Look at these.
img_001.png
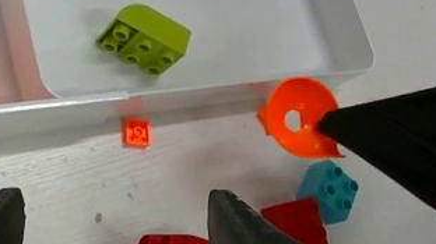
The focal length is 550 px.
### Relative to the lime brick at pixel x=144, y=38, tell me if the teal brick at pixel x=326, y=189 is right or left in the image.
right

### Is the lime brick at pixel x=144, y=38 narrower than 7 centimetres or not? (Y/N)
Y

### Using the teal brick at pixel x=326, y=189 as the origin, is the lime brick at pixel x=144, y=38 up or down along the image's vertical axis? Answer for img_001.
up

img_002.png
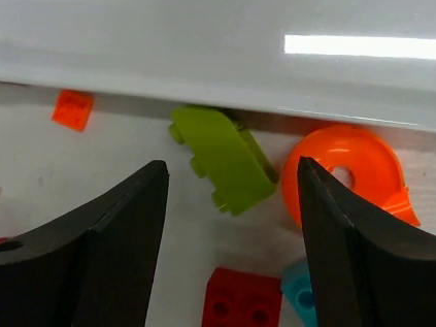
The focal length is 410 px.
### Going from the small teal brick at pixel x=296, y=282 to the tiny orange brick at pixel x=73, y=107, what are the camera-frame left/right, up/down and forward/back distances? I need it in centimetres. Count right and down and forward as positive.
[-10.3, -7.3, 2.5]

